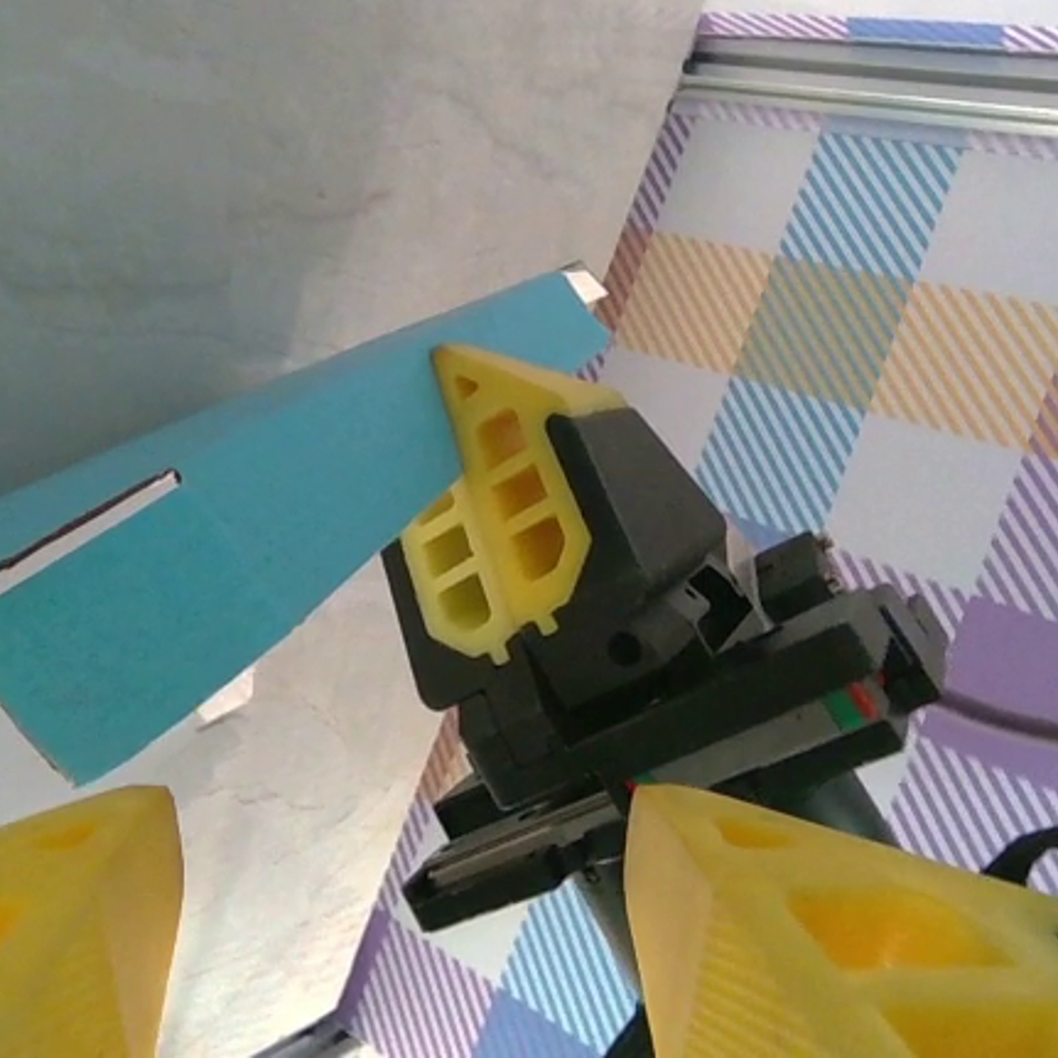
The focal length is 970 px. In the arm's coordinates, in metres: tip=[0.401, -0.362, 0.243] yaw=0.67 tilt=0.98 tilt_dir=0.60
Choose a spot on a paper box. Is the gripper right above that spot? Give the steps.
Paper box: pixel (192, 546)
Where the gripper would land: (127, 686)
Error right in the image ≈ 0.018 m
Error up in the image ≈ 0.007 m
Image right, in the arm's axes = (cos(yaw), sin(yaw)) = (cos(0.67), sin(0.67)) = (0.784, 0.621)
Image up, in the arm's axes = (-sin(yaw), cos(yaw)) = (-0.621, 0.784)
Move = error right × image right + error up × image up = 0.018 × (0.784, 0.621) + 0.007 × (-0.621, 0.784) = (0.010, 0.017) m
New position = tip + move = (0.401, -0.362) + (0.010, 0.017) = (0.411, -0.345) m
Distance to move = √(0.010² + 0.017²) = 0.01972 m
Lined up (within 0.02 m)? 0.01972 < 0.02, so yes
